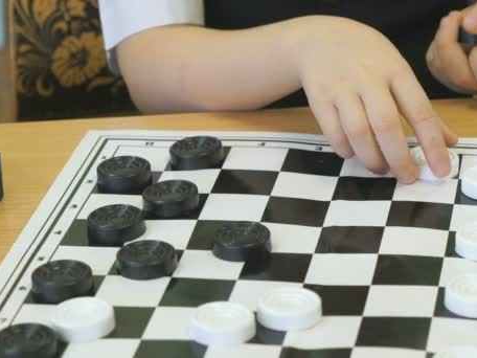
depth separation pixel (204, 308) to pixel (258, 121) - 200 millimetres
the dark round object on table @ (62, 281) ↔ pixel (143, 16) distance - 293 millimetres
pixel (84, 228) or pixel (143, 16) farther away - pixel (143, 16)
the dark round object on table @ (62, 281) camera depth - 657 millimetres
measured distance pixel (258, 121) to pixel (84, 228) - 152 millimetres
